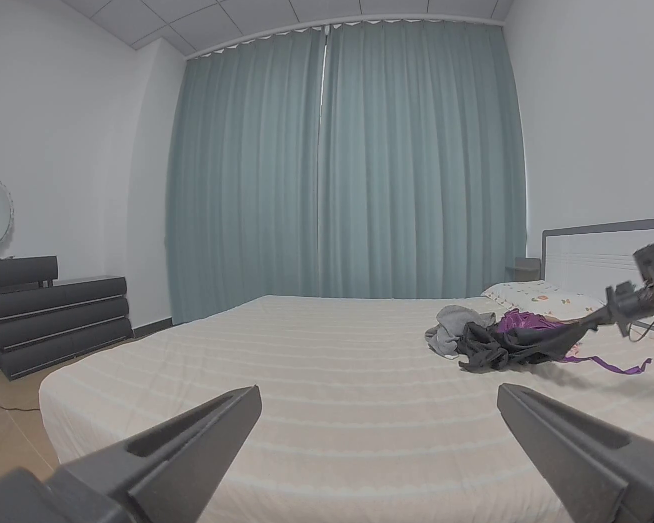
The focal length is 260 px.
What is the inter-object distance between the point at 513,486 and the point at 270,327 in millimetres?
985

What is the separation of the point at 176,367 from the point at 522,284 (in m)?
1.74

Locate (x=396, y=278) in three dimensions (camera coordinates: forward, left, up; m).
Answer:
(1.935, -0.529, -0.135)

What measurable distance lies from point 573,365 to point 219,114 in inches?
119.68

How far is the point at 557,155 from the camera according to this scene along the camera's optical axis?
1.16 metres

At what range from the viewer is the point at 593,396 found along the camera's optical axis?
328 mm

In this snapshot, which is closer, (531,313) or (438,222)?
(531,313)

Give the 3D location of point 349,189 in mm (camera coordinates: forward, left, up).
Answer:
(1990, -166, 568)

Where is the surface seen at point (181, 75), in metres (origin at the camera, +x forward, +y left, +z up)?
(2.372, 1.692, 2.011)

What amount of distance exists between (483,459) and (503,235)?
75.07 inches

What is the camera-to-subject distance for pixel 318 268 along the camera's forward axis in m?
2.08

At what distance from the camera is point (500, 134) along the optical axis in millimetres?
1658

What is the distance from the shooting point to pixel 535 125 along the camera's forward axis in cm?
136.9

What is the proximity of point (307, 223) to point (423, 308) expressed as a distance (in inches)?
46.39

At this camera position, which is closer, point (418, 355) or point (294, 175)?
point (418, 355)

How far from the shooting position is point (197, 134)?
236.3 centimetres

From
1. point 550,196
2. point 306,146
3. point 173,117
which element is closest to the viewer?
point 550,196

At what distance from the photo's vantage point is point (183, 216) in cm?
243.2

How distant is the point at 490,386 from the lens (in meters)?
0.48

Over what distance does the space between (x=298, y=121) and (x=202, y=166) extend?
1020 millimetres

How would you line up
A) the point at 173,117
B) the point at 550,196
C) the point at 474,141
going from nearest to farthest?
1. the point at 550,196
2. the point at 474,141
3. the point at 173,117

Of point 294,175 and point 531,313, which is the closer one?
point 531,313

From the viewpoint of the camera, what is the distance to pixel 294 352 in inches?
31.58
